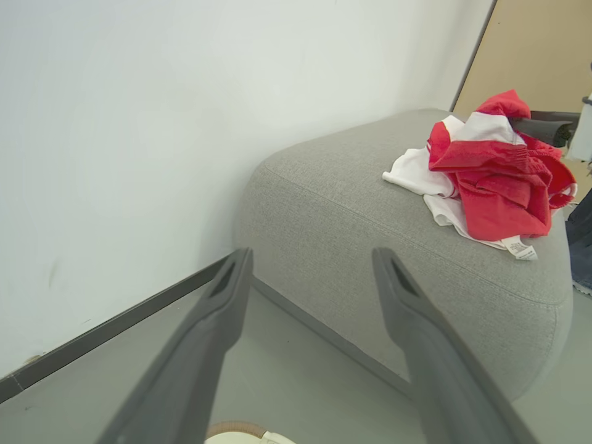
Can you tell if the surface at <318, 148> is closer to the camera than the surface at <16, 166>? Answer: No.
Looking at this photo, what's the depth of the surface at <538, 31>, in cm? Answer in a sentence. Answer: The depth is 127.5 centimeters.
Could you work out the distance between the surface at <364, 242> and the surface at <318, 148>, in cm? Tell me briefly. Answer: Close to 23.4 centimeters.
Roughly how far is the surface at <523, 361> from the surface at <22, 165> in the actual scene, in cm? Tell me briefly. Answer: About 65.3 centimeters apart.
Does the surface at <581, 362> fall at a range of less than 30 centimeters from the camera? Answer: No.
What's the distance from my viewpoint to the surface at <22, 165>, in cm? Tell me briefly. Answer: 36.2 centimeters, roughly.
